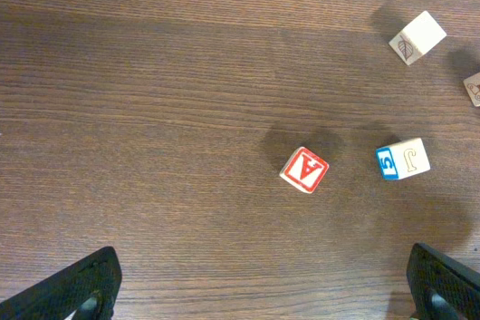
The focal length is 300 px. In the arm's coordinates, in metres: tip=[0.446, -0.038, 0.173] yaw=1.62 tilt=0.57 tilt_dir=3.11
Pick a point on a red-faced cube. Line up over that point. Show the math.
Red-faced cube: pixel (304, 169)
Spot straight below the gripper: (254, 215)
Offset right in the image ≈ 0.041 m
Offset up in the image ≈ 0.041 m
Image right, in the arm's axes = (cos(yaw), sin(yaw)) = (cos(1.62), sin(1.62)) = (-0.049, 0.999)
Image up, in the arm's axes = (-sin(yaw), cos(yaw)) = (-0.999, -0.049)
Move = offset right × image right + offset up × image up = 0.041 × (-0.049, 0.999) + 0.041 × (-0.999, -0.049) = (-0.043, 0.039) m
Goal = tip + move = (0.446, -0.038) + (-0.043, 0.039) = (0.403, 0.001) m
Distance to move = √((-0.043)² + 0.039²) = 0.058 m
Lined up already (within 0.02 m)? 0.058 ≥ 0.02, so no
